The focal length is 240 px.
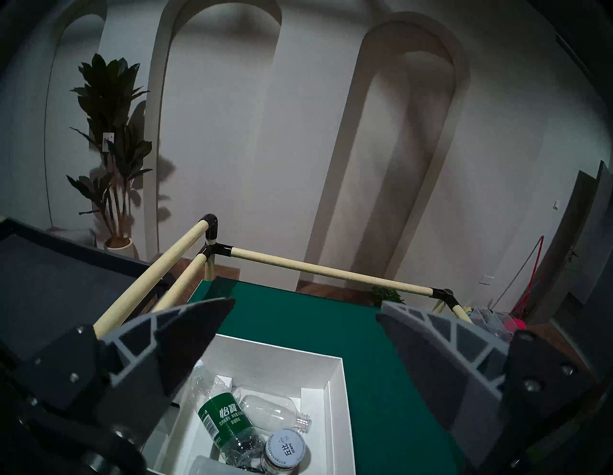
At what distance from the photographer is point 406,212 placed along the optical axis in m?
1.94

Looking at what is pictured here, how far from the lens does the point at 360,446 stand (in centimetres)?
36.7

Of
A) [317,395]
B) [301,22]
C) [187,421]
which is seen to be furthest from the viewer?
[301,22]

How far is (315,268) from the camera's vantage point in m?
0.68

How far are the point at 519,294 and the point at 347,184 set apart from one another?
2.52 m

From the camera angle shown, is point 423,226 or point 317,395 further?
point 423,226

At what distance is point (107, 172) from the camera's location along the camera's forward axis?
144.8 cm

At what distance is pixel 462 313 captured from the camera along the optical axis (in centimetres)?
62.3

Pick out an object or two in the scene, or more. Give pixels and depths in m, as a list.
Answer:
- storage box [335,381]: 0.375 m

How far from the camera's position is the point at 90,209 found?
184.8 centimetres

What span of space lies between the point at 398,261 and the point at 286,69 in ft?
5.51

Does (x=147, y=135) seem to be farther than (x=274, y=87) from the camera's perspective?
Yes

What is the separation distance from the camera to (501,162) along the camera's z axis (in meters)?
1.58

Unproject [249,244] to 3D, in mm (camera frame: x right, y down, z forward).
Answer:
(-419, 59, 1815)

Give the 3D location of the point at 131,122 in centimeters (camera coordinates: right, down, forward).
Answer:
(-119.2, -78.9, 142.1)

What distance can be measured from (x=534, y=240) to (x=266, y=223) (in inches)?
108.50

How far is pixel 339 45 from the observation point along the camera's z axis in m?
1.28

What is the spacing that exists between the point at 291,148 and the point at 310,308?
46.18 inches
